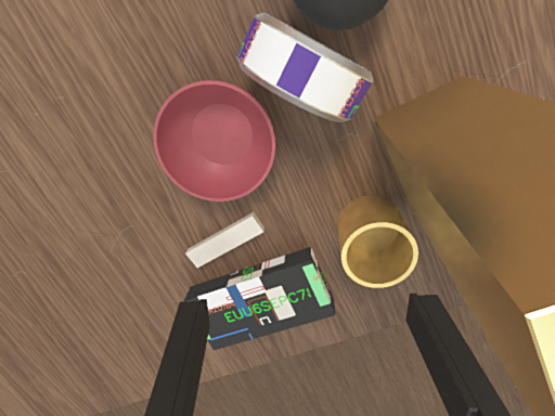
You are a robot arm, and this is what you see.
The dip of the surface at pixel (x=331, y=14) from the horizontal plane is 52 degrees.
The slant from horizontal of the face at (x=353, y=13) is 51 degrees.
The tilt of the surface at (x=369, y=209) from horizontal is 89 degrees.
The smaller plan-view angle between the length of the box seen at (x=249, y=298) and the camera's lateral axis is 23 degrees.
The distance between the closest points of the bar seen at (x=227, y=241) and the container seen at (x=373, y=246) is 6 centimeters.
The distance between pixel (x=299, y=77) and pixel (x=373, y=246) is 18 centimeters.
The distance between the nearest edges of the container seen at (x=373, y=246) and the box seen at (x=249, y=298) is 3 centimeters.
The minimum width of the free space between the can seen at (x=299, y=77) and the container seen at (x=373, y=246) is 8 centimeters.
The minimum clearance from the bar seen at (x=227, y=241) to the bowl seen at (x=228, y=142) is 3 centimeters.
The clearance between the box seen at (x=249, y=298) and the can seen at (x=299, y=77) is 12 centimeters.
